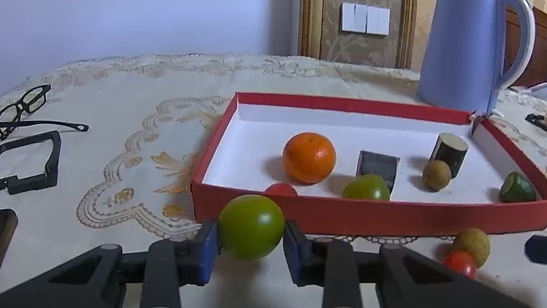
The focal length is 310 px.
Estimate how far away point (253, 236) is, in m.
0.13
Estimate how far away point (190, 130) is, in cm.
34.3
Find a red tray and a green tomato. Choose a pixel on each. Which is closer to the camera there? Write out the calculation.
Red tray: pixel (374, 216), depth ~ 18.8 cm
Green tomato: pixel (251, 226), depth ~ 13.4 cm
Comparison: 13.4 < 18.8
Closer to the camera: green tomato
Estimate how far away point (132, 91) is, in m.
0.47
